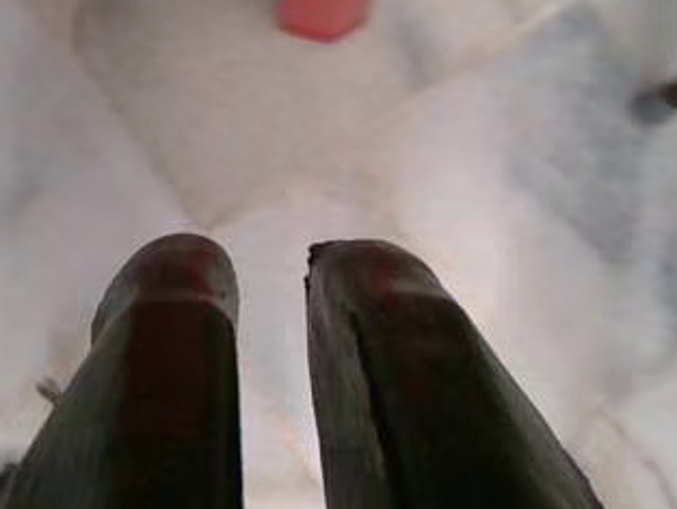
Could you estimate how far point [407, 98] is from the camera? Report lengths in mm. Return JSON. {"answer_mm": 654}
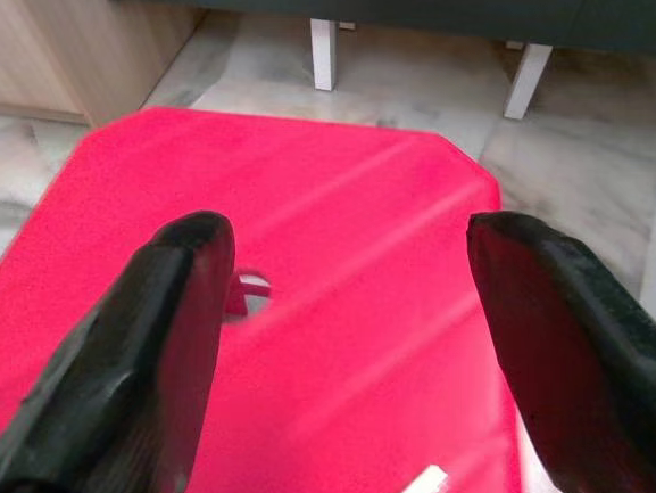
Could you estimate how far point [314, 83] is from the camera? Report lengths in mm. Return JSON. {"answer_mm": 985}
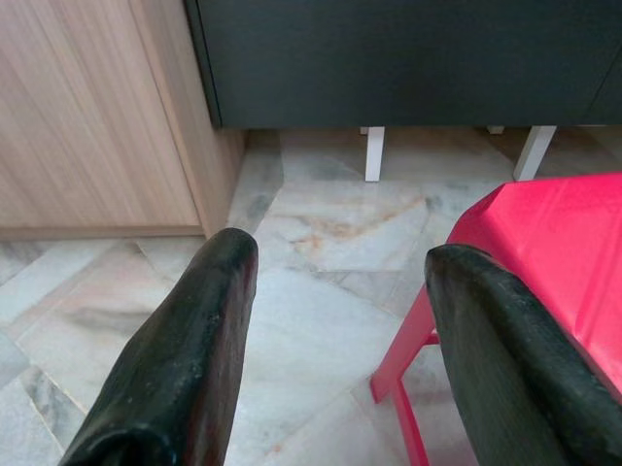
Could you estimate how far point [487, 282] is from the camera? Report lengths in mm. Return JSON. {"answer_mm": 76}
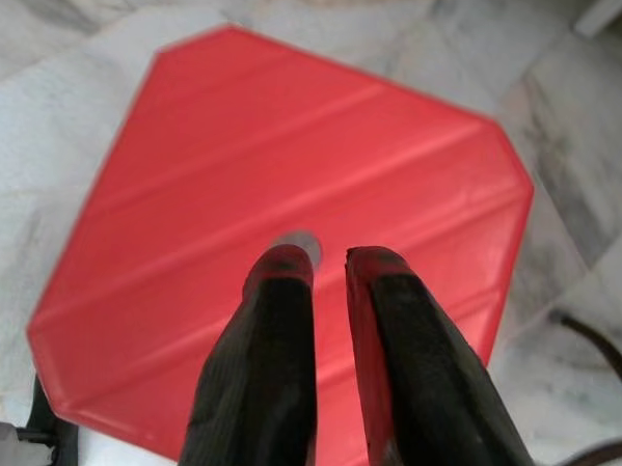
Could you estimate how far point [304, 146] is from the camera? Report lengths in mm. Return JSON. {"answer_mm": 257}
